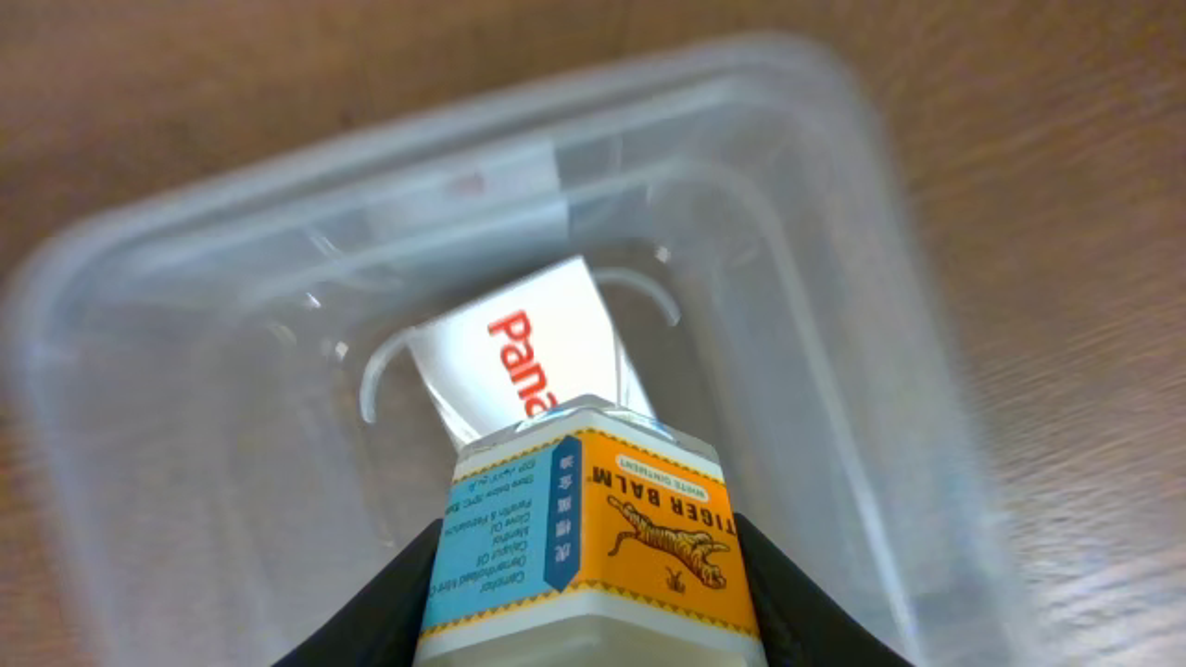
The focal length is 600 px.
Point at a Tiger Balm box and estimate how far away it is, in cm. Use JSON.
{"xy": [590, 567], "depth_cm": 6.3}
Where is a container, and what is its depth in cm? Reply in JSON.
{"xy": [686, 165], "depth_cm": 19.5}
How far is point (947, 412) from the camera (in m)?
0.20
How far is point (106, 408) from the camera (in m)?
0.18
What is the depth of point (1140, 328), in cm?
20.6
